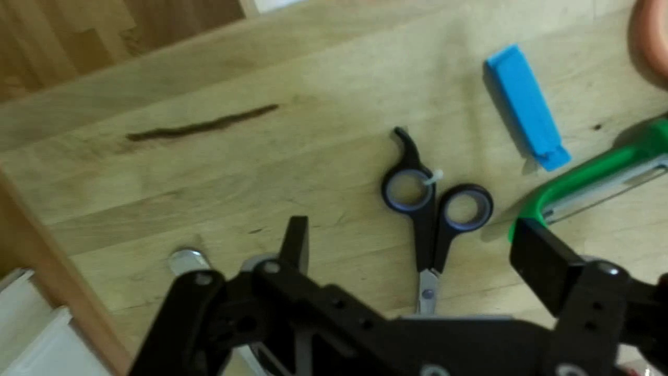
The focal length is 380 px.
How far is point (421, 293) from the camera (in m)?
0.239
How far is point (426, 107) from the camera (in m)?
0.189
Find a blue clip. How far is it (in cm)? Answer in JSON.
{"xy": [527, 107], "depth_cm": 18.1}
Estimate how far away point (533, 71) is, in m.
0.179
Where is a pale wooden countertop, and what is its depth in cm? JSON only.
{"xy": [312, 172], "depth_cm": 20.7}
